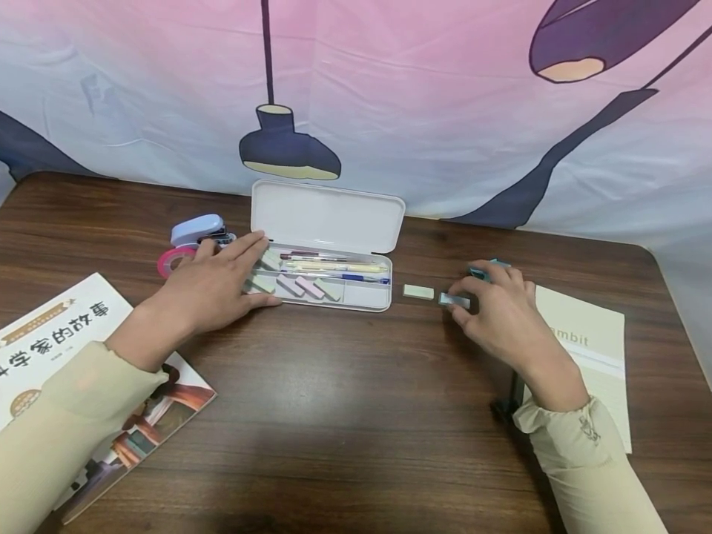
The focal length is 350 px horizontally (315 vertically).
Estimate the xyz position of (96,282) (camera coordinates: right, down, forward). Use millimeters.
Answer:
(-317, 21, 417)

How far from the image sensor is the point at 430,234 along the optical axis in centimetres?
55.9

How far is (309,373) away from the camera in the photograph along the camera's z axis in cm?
42.1

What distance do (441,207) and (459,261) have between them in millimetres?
102

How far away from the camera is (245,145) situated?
0.353 meters

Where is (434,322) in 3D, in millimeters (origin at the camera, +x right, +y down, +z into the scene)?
(107, 84, 484)

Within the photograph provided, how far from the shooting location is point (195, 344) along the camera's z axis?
16.40 inches

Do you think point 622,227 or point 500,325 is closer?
point 500,325

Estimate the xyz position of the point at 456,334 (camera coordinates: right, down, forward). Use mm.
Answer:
(136, 101, 478)

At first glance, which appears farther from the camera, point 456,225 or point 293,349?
point 456,225

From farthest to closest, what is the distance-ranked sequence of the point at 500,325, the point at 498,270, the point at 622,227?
1. the point at 622,227
2. the point at 498,270
3. the point at 500,325

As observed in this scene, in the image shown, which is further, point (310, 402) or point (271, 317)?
point (271, 317)

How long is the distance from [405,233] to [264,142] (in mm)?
279

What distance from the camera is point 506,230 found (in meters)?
0.584

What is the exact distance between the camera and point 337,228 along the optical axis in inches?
19.10

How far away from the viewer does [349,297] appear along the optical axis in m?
0.470

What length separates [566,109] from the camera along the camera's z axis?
1.005 feet

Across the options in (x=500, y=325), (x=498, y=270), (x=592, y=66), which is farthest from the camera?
(x=498, y=270)

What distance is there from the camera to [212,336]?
425 millimetres

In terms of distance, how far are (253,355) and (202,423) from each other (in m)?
0.093

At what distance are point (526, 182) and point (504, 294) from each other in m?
0.157

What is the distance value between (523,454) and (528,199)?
0.344 meters

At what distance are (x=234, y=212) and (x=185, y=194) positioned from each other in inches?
3.04
